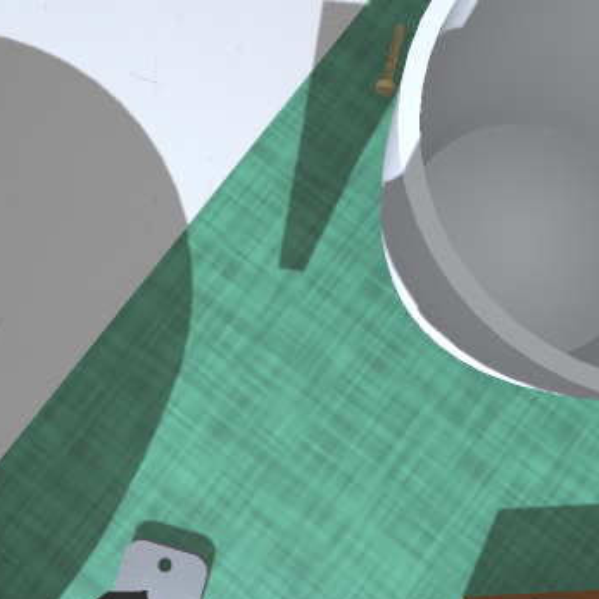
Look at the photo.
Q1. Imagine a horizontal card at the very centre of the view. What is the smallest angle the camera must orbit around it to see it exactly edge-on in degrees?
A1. 81°

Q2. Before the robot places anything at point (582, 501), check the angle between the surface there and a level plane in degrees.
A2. 0°

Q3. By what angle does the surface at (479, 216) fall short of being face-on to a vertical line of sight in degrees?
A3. 0°

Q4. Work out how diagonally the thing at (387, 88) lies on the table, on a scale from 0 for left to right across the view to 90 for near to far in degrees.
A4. 75°

